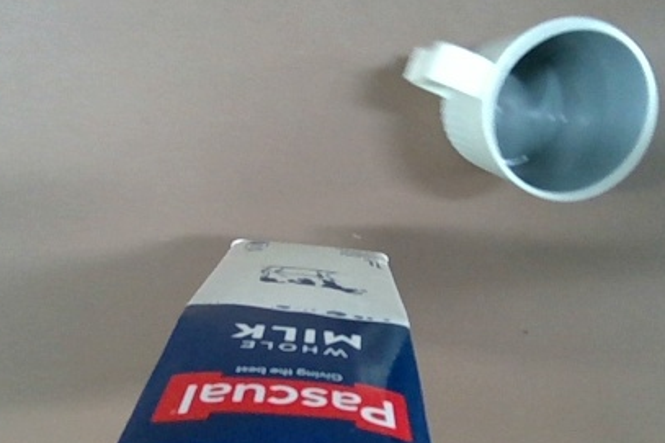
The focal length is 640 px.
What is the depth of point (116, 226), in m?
0.396
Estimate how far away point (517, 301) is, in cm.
42.8
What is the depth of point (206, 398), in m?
0.133
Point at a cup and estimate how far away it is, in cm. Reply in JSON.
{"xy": [553, 107], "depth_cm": 39.4}
